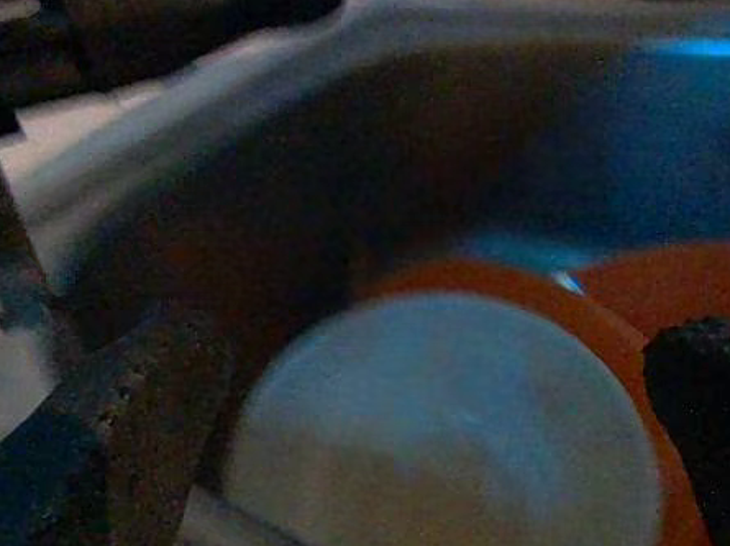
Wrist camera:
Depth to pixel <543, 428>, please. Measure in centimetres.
I'd estimate 26.0 cm.
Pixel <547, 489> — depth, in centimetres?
23.8 cm, roughly.
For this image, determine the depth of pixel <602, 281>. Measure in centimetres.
The depth is 34.7 cm.
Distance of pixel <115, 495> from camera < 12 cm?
yes
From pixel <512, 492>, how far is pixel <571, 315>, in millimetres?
Roughly 118 mm in a straight line.
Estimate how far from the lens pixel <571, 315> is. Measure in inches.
Its depth is about 12.9 in.
